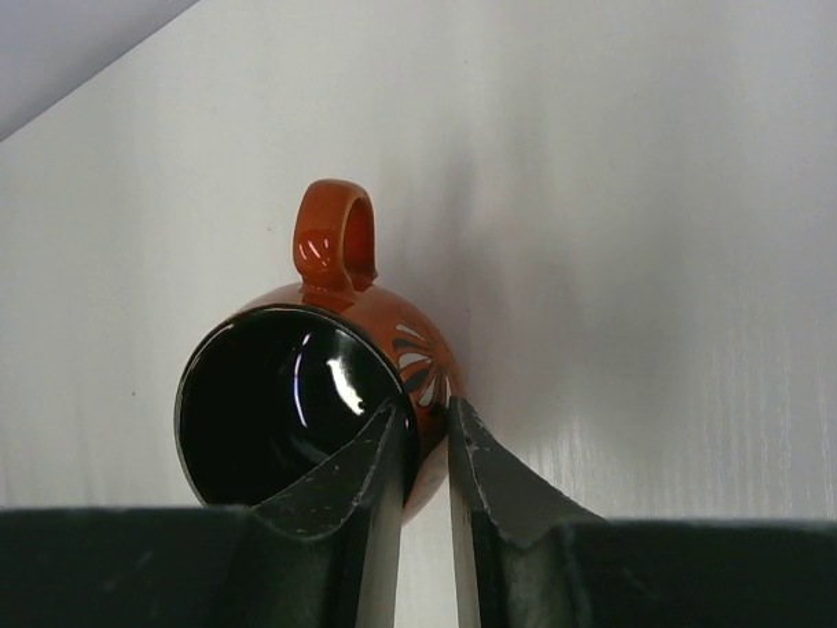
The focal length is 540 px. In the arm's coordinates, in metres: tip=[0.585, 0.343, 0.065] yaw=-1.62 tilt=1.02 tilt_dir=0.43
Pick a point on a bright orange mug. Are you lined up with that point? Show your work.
Bright orange mug: pixel (285, 381)
Where the gripper would land if lowered straight down: (490, 394)
Error right in the image ≈ -0.043 m
Error up in the image ≈ 0.006 m
Image right, in the arm's axes = (cos(yaw), sin(yaw)) = (cos(-1.62), sin(-1.62)) = (-0.049, -0.999)
Image up, in the arm's axes = (-sin(yaw), cos(yaw)) = (0.999, -0.049)
Move = error right × image right + error up × image up = -0.043 × (-0.049, -0.999) + 0.006 × (0.999, -0.049) = (0.008, 0.043) m
Goal = tip + move = (0.585, 0.343) + (0.008, 0.043) = (0.593, 0.386) m
Length of the move = √(0.008² + 0.043²) = 0.044 m
Lined up (within 0.02 m)? 0.044 ≥ 0.02, so no
